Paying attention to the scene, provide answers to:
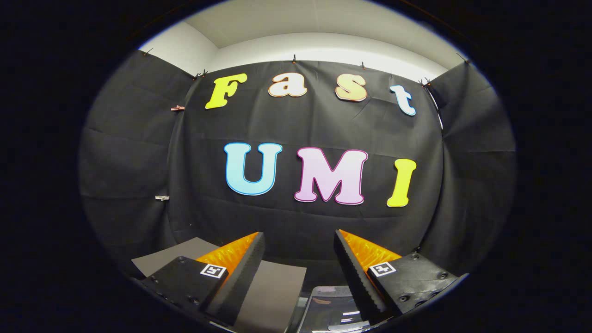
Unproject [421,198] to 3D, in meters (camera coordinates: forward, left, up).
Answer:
(0.709, -0.764, -0.185)

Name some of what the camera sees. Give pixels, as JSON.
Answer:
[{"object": "blocky black mount", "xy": [411, 275]}]

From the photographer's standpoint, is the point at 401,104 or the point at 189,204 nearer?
the point at 401,104

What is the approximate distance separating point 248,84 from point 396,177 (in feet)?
3.552

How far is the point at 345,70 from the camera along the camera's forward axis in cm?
72.3

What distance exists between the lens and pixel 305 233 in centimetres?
75.7

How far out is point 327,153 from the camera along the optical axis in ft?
2.433

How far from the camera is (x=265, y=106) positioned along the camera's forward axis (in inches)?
29.55

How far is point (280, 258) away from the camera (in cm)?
76.8

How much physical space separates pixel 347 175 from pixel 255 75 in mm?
896

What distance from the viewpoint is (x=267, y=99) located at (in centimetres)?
74.9

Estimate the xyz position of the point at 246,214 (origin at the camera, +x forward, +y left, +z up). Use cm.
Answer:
(76.7, 29.0, -26.4)

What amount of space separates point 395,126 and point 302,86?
600mm

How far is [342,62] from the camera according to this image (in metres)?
0.721

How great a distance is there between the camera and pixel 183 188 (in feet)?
2.576

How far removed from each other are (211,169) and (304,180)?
536 millimetres
